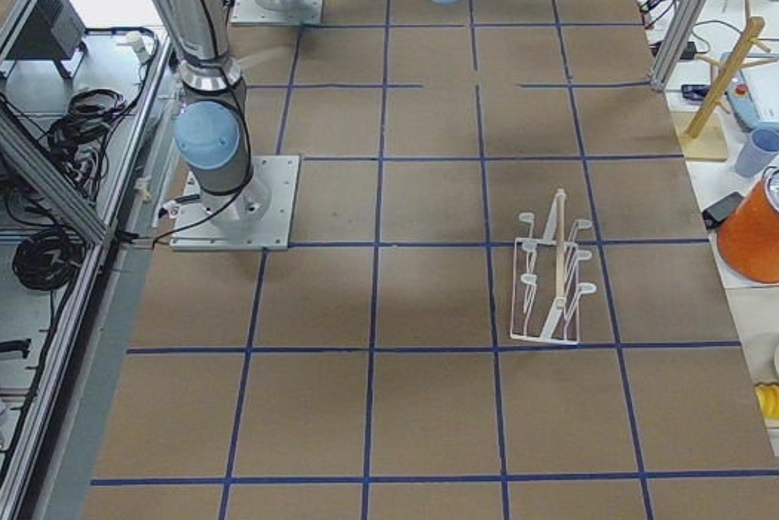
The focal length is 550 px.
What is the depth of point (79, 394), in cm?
185.5
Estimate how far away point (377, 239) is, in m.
1.19
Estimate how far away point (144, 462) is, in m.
0.96
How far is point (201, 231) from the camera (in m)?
1.18
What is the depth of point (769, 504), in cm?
91.7
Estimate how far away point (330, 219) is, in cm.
121.9
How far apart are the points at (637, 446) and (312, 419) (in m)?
0.58
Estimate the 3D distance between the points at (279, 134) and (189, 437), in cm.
73.0
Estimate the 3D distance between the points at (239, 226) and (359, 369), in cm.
42.2
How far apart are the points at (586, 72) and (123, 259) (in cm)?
179.3
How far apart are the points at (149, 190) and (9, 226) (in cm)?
48.2
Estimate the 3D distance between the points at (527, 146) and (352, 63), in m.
0.53
